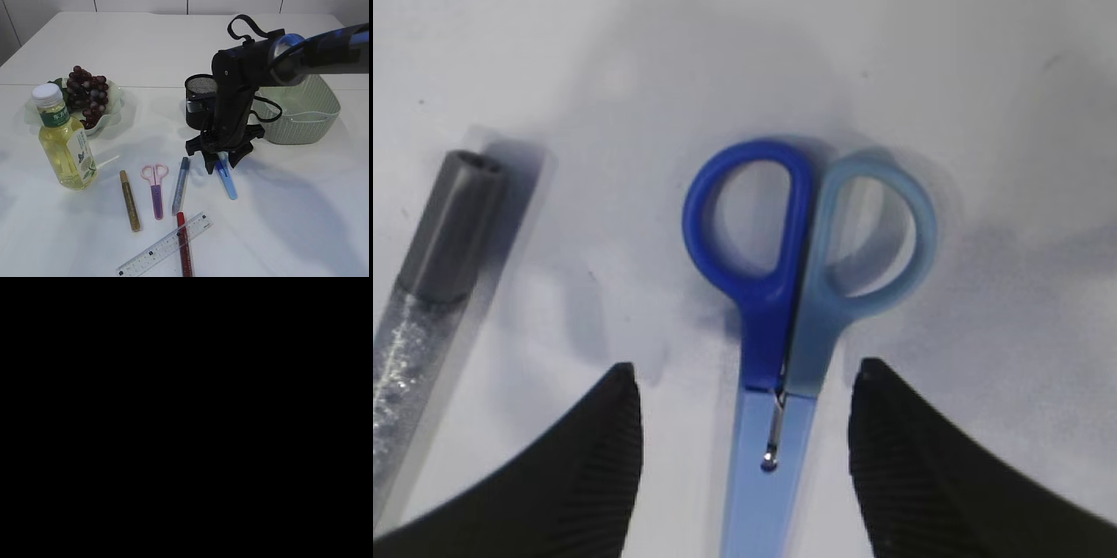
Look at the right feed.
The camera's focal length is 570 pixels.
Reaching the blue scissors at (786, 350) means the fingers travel 1.0 centimeters to the right, 0.1 centimeters up and 0.7 centimeters forward.
